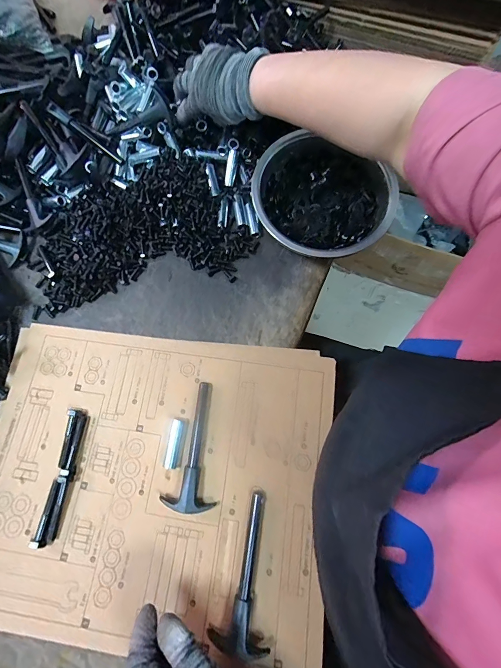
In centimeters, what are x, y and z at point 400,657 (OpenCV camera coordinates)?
(7.0, 15.2, 17.2)

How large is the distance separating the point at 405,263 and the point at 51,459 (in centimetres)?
107.5

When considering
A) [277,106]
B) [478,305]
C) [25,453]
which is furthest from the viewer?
[25,453]

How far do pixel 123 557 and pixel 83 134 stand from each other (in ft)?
1.72

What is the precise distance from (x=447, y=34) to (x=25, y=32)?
69.1 cm

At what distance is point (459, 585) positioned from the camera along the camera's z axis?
198mm

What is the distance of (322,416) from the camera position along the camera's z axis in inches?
15.18

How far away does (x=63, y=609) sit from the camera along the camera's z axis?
1.108 feet

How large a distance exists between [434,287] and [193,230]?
38.68 inches

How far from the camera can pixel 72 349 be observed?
40.6 centimetres

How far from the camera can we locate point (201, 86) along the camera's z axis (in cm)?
36.6

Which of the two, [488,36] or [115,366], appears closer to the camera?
[115,366]

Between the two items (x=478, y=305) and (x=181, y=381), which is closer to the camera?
(x=478, y=305)

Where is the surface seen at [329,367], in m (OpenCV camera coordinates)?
(0.091, 0.037, 0.396)

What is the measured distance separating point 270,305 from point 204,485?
224 millimetres

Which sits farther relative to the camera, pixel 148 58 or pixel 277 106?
pixel 148 58

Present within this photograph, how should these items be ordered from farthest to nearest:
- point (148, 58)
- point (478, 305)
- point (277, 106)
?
1. point (148, 58)
2. point (277, 106)
3. point (478, 305)

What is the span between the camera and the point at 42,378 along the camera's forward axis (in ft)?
1.31

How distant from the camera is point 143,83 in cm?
44.4

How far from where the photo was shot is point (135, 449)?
37.9 centimetres

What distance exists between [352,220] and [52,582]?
520 mm

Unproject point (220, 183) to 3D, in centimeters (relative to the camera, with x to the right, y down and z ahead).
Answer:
(-4.5, -22.3, 47.3)

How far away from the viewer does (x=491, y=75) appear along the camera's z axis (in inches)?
9.39
